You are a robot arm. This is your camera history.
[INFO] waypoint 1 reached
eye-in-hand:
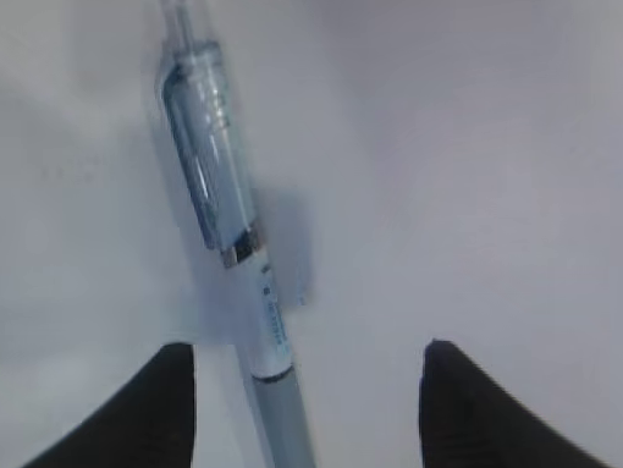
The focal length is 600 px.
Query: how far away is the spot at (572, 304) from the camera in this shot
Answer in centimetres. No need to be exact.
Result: 17
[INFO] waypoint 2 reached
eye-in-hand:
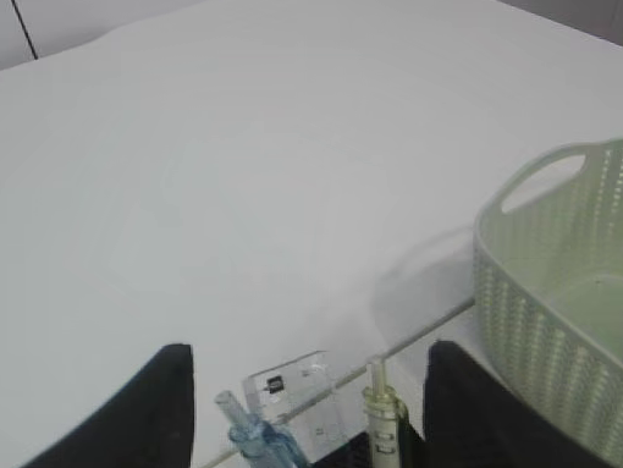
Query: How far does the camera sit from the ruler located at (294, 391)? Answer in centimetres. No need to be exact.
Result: 19
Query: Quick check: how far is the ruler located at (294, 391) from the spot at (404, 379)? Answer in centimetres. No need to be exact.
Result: 17
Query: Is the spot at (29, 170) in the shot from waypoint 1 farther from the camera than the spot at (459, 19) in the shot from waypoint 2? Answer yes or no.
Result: No
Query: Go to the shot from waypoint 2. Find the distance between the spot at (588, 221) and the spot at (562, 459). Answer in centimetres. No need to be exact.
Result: 32
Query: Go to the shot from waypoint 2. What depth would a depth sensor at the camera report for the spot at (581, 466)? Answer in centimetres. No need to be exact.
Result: 8
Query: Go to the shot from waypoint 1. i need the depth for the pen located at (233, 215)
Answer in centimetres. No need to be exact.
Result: 14
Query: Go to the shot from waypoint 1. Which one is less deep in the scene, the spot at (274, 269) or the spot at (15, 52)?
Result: spot at (15, 52)
